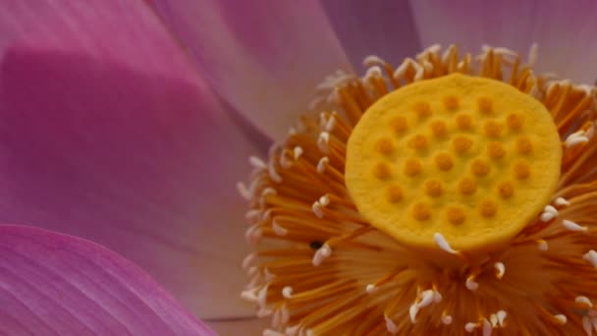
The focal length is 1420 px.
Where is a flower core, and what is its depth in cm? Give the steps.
Location: (454, 162)
Opposite edges: (346, 172), (560, 152)
Apparent size = sqrt((560 - 346)^2 + (172 - 152)^2) = 215 px
Actual size: about 3.0 cm
Depth = focal length * actual size / apparent size = 1420 * 3.0 / 215 = 19.8 cm
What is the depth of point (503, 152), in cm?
19.8
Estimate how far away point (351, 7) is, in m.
0.24
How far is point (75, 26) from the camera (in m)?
0.21
